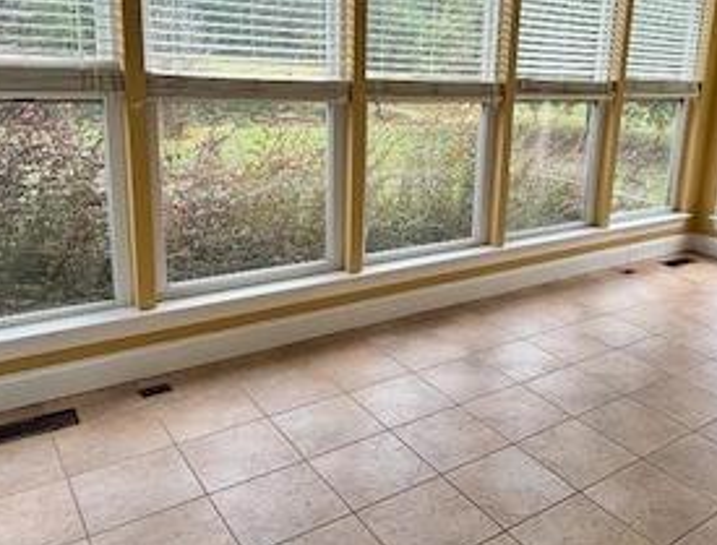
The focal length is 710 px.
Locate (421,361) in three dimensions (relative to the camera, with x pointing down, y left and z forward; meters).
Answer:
(0.39, -0.31, 3.29)

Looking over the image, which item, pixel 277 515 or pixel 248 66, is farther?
pixel 248 66

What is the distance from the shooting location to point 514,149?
393 centimetres

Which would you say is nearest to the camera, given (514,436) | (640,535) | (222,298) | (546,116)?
(640,535)

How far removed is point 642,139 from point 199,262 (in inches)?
118

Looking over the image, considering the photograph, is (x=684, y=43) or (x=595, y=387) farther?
(x=684, y=43)

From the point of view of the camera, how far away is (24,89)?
265 centimetres

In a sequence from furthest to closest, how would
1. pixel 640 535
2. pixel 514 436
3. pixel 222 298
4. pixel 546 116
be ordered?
1. pixel 546 116
2. pixel 222 298
3. pixel 514 436
4. pixel 640 535

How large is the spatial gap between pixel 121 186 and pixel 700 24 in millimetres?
3764

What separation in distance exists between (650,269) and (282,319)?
2578mm

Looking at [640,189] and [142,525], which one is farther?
[640,189]

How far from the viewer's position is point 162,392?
306 cm

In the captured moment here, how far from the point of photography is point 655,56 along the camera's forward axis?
4288 millimetres

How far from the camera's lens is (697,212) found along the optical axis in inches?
193

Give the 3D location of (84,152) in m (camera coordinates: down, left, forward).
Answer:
(-0.47, 1.00, 2.88)

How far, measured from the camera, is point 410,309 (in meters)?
3.80

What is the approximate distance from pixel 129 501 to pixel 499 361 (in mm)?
1609

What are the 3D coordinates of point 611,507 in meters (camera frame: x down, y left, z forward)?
(0.76, -0.83, 2.28)

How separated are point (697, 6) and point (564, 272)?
6.68ft

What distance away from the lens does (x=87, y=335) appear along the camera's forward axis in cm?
301

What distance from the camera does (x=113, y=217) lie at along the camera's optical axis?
301 cm

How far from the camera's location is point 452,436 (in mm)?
2686

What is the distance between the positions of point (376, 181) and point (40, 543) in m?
2.00
